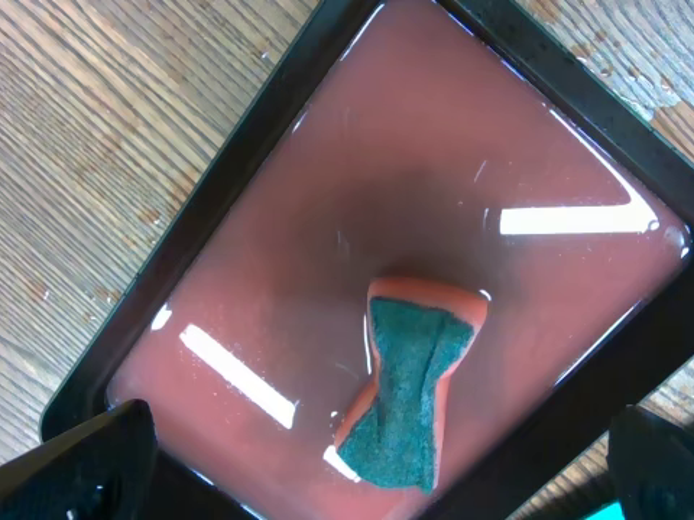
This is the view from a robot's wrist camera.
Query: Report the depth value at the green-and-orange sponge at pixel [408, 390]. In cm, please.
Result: approx. 19.9 cm
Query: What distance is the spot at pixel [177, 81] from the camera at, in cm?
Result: approx. 21.3 cm
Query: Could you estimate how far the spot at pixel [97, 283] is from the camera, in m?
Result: approx. 0.245 m
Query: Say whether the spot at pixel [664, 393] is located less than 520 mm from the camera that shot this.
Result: yes
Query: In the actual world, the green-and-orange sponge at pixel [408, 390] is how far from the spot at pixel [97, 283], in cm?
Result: approx. 16.4 cm
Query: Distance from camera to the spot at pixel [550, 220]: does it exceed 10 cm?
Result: yes
